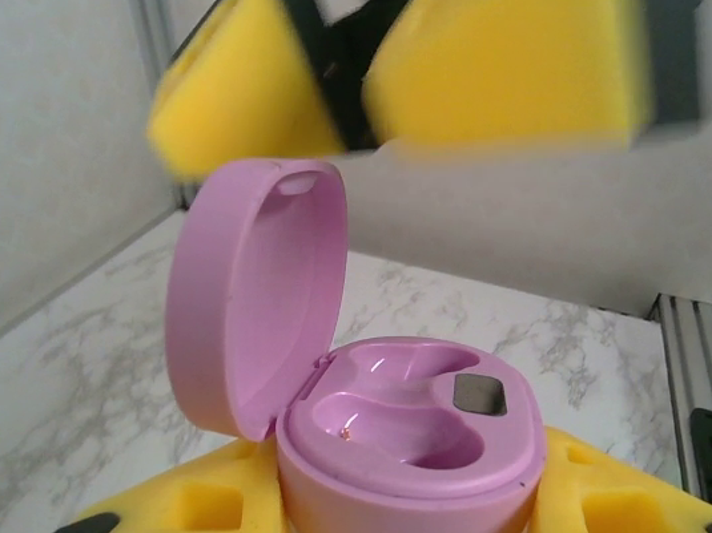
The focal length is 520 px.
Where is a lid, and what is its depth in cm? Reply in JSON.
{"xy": [258, 263], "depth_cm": 8.1}
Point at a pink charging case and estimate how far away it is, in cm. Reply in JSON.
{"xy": [413, 447], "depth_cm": 7.5}
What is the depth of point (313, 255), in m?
0.100
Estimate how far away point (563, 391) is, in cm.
55.4
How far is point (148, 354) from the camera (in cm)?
54.9
